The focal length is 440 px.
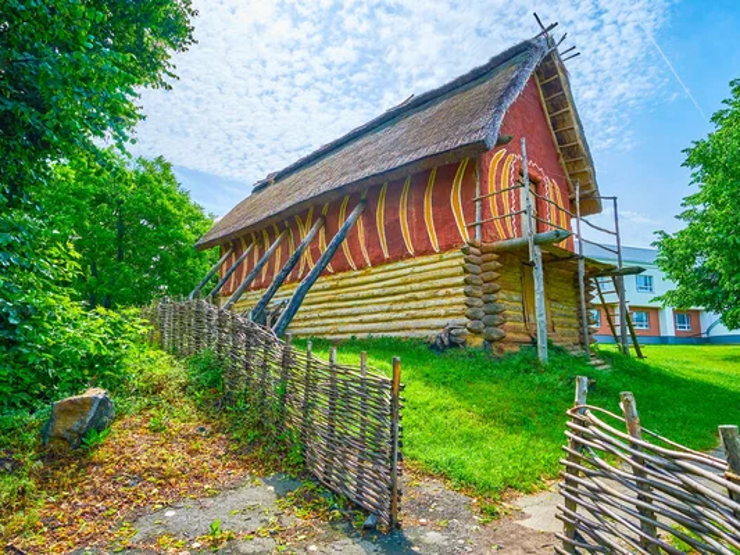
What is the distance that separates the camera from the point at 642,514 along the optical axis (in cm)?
224

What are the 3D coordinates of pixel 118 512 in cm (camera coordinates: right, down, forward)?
(-235, 220, 420)

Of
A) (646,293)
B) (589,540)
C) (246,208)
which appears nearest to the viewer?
(589,540)

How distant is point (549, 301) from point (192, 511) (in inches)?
403

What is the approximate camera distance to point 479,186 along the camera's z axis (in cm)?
997

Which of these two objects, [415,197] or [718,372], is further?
[718,372]

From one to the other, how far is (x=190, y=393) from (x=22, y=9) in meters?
5.29

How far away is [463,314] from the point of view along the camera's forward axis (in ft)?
31.0

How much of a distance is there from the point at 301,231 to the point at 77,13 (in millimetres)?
9513

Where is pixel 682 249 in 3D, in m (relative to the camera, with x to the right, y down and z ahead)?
(14.17, -1.29, 19.38)

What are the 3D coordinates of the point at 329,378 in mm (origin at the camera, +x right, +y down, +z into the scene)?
(-410, 1035, 4534)

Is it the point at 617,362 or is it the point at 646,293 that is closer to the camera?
the point at 617,362

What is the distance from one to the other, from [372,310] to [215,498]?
7380mm

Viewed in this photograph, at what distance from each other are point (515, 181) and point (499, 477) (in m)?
8.50

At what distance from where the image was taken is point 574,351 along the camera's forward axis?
37.4 feet

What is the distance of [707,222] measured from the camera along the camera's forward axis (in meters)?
17.3

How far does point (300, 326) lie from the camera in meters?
13.7

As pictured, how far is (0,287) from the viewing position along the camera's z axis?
5.01 meters

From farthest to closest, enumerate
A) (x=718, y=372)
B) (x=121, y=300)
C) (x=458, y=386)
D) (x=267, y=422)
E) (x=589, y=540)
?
(x=121, y=300), (x=718, y=372), (x=458, y=386), (x=267, y=422), (x=589, y=540)

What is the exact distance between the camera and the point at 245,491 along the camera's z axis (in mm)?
4437

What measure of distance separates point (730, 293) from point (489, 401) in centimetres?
1554

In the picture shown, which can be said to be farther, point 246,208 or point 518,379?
point 246,208

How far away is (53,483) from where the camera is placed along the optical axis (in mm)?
4648
